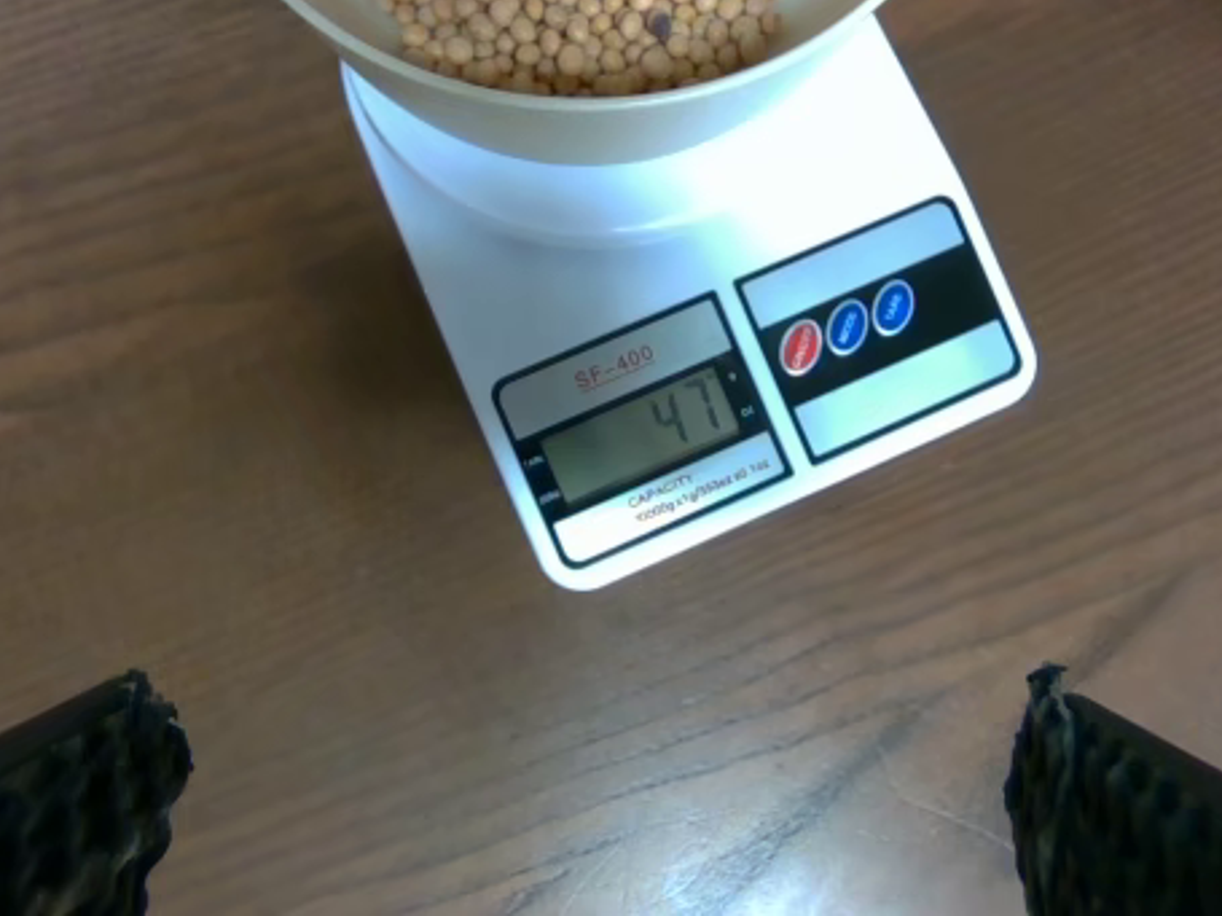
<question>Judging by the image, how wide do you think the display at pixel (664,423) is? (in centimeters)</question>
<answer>2.0 cm</answer>
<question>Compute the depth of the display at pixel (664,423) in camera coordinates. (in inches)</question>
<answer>9.5 in</answer>
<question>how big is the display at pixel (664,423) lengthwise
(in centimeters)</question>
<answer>5.1 cm</answer>
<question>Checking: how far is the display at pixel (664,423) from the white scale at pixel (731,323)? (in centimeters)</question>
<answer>3.4 cm</answer>
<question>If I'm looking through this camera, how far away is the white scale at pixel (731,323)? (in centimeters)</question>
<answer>24.3 cm</answer>
